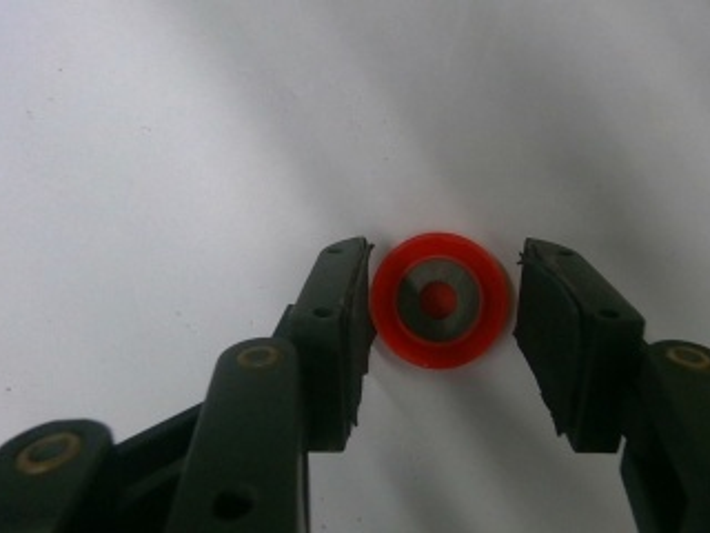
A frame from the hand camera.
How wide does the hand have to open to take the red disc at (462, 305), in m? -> Close to 0.029m.
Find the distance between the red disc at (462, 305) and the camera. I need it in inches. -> I'd estimate 4.1in.
